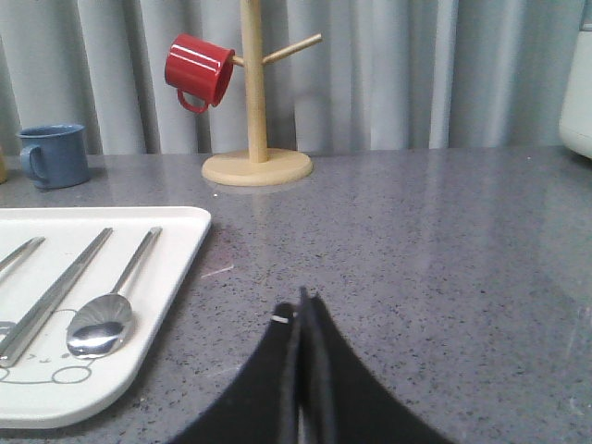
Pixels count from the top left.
[request] How far off is point (178, 427) from whoever took this picture?
[reply] around 8.5 inches
[request] How far off is point (211, 152) from whoever took this picture?
[reply] around 28.4 inches
[request] How far off is point (318, 49) from whoever took this picture?
[reply] around 25.6 inches
[request] How far off is point (520, 20) from whoever took this picture?
[reply] around 24.7 inches
[request] How far off is point (457, 422) from whoever took this picture?
[reply] around 8.4 inches
